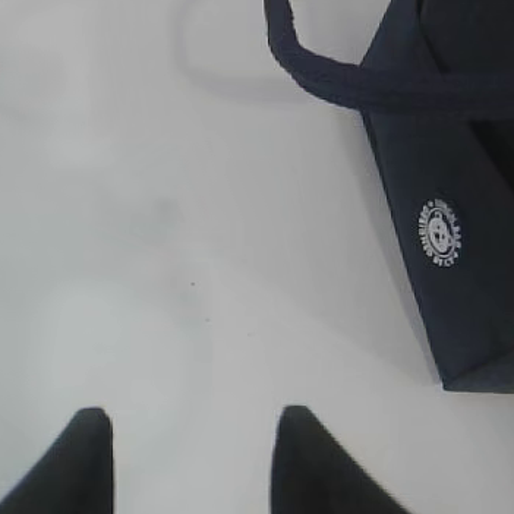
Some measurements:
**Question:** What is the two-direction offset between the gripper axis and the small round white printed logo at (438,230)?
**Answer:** right 12.7 centimeters, then down 4.0 centimeters

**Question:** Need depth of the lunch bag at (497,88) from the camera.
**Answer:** 24.8 centimeters

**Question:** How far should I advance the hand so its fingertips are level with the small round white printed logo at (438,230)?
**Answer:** 24.5 centimeters

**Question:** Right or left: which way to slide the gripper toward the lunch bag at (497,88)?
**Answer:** right

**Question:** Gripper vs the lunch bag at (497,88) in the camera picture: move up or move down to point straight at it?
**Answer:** up

